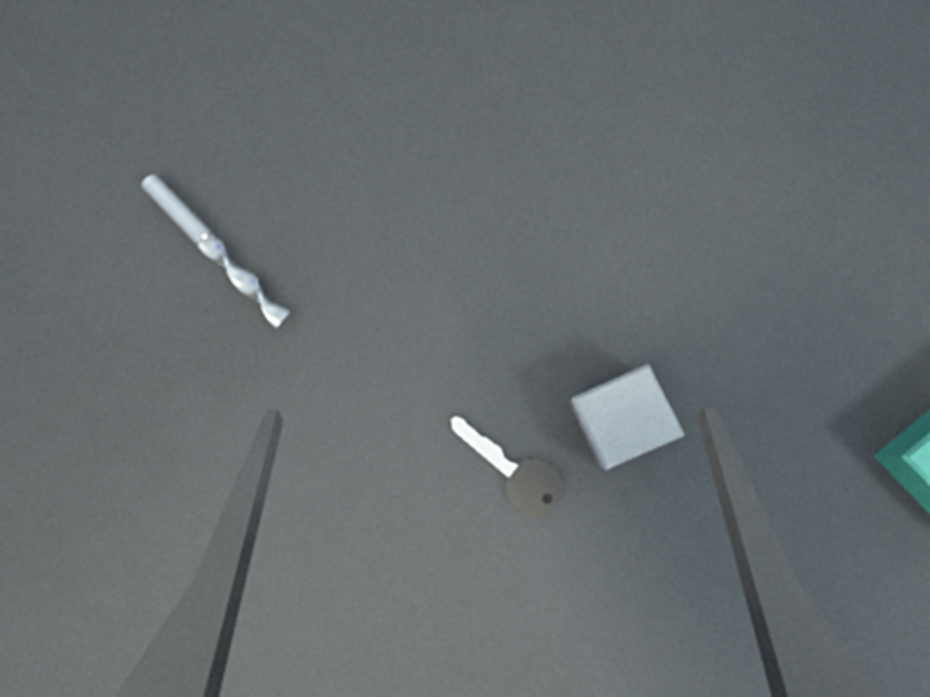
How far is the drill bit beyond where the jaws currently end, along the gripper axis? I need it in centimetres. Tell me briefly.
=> Roughly 13.3 centimetres ahead of the tips.
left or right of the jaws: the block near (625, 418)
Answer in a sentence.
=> I'm going with right.
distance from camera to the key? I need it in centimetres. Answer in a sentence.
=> That's 23.9 centimetres.
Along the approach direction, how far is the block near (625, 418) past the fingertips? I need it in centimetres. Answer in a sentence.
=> The block near (625, 418) is 4.8 centimetres ahead.
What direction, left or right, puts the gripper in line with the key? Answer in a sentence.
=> I'd say right.
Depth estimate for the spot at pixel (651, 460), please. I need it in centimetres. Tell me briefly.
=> 23.6 centimetres or so.
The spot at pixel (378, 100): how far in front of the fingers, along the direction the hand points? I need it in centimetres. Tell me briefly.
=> Still 19.2 centimetres.
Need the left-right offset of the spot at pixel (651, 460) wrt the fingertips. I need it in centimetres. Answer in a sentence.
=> My estimate is 6.7 centimetres to the right.
